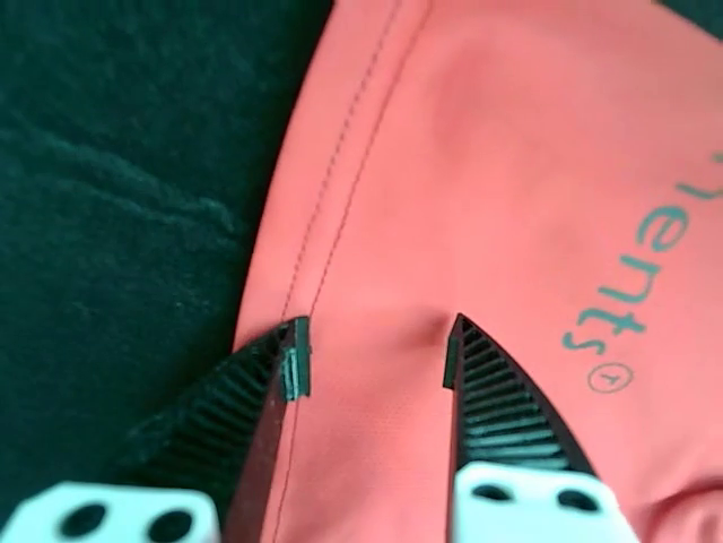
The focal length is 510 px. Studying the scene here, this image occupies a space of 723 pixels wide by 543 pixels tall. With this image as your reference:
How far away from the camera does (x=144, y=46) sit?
0.100m

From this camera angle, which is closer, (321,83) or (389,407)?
(321,83)

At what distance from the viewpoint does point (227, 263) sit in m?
0.119

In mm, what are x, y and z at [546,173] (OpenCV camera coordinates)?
(46, -21, 119)

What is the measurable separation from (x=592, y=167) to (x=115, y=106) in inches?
4.14

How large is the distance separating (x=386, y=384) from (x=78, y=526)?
3.16 inches

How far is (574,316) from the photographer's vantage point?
139 mm

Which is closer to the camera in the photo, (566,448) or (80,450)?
(566,448)

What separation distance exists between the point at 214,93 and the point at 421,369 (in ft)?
0.273

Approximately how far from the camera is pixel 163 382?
129mm

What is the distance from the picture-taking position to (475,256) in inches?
4.88

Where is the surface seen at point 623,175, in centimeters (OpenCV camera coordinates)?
(6.4, -2.1, 12.1)

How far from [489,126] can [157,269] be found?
81 mm

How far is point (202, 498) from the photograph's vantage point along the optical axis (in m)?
0.075

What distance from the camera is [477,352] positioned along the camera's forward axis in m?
0.110

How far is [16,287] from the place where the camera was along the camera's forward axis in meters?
0.118

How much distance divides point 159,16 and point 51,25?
21mm

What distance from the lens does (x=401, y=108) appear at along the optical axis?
0.106 metres

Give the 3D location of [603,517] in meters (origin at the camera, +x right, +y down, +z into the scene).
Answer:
(0.036, 0.036, 0.073)

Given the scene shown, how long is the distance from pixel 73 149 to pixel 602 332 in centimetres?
13.9
